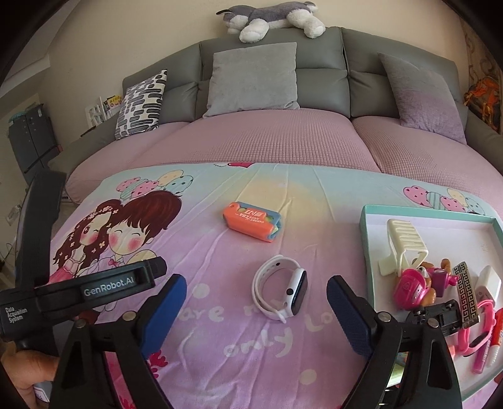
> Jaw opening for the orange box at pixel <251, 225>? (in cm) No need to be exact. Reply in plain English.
Edge to edge, the orange box at pixel <251, 225> spans 4 centimetres.
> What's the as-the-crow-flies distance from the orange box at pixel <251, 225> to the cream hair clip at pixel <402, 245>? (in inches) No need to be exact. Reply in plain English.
The segment joining the orange box at pixel <251, 225> and the cream hair clip at pixel <402, 245> has a length of 6 inches.
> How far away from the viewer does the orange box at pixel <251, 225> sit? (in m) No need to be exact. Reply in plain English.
The orange box at pixel <251, 225> sits 0.22 metres from the camera.
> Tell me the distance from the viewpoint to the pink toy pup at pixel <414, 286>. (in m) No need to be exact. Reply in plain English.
Looking through the camera, the pink toy pup at pixel <414, 286> is about 0.11 metres away.
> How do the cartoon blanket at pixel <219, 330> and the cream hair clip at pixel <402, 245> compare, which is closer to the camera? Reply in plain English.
Of the cartoon blanket at pixel <219, 330> and the cream hair clip at pixel <402, 245>, the lower depth value goes to the cream hair clip.
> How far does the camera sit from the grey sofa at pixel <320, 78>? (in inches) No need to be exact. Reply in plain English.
The grey sofa at pixel <320, 78> appears at a camera distance of 26 inches.
